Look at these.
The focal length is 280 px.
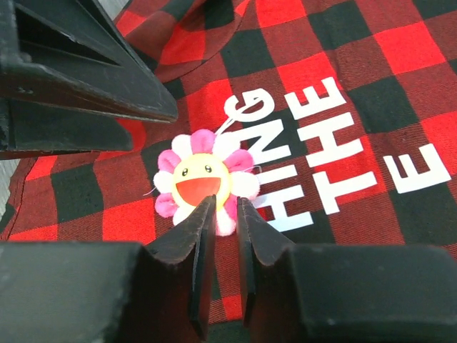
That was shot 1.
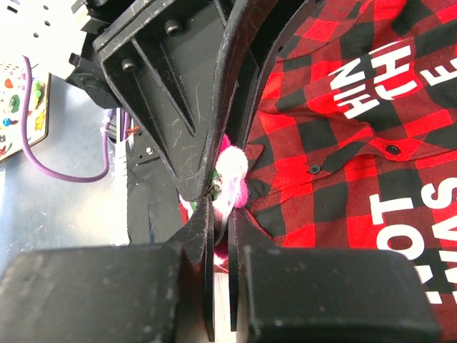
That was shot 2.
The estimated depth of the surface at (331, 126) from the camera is 32 centimeters.
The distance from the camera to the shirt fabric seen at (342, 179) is 29 centimeters.
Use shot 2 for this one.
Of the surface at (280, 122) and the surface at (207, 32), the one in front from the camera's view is the surface at (207, 32).
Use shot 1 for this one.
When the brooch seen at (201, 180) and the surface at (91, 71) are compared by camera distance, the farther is the brooch seen at (201, 180).
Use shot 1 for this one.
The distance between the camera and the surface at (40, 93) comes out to 10 centimeters.
